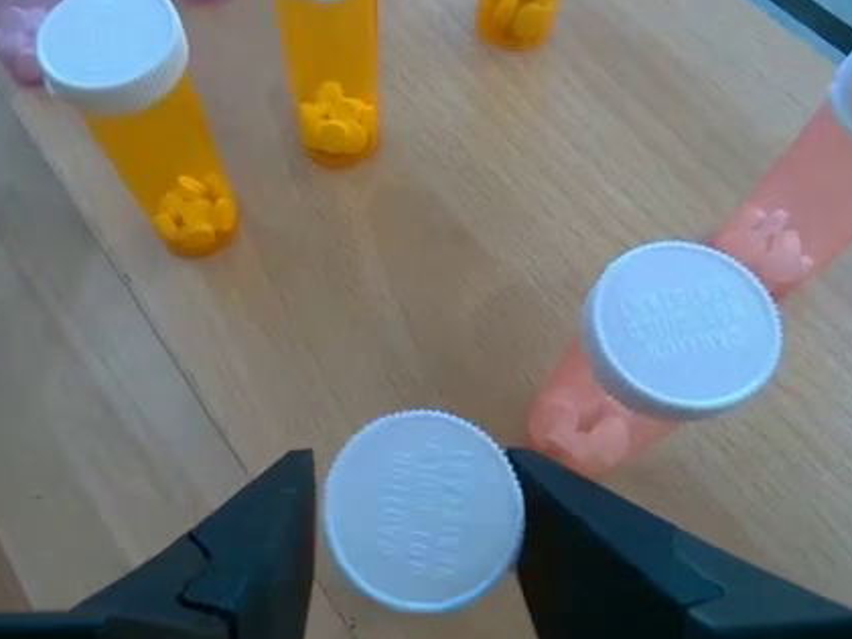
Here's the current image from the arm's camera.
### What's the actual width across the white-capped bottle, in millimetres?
26 mm.

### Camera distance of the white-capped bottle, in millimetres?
85 mm.

